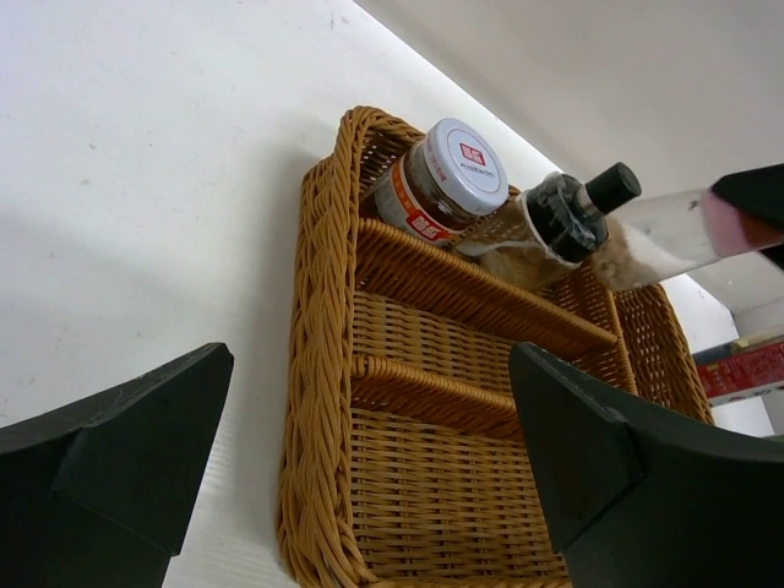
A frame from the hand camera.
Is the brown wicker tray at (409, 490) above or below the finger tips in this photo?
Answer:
Below
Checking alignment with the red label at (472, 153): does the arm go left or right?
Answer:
Right
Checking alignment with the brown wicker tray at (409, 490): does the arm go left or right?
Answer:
Right
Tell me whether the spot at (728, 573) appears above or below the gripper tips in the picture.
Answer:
Below
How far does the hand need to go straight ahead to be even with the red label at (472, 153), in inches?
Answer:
6.5 in
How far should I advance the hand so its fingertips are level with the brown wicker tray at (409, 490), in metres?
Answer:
0.007 m
